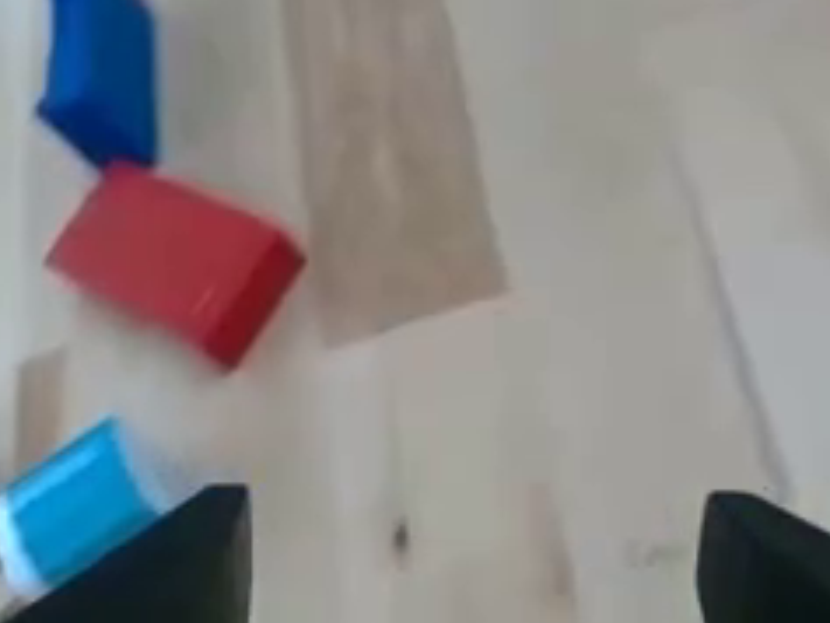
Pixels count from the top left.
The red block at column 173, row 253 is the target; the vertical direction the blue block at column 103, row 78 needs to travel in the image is down.
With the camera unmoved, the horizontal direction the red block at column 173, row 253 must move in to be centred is right.
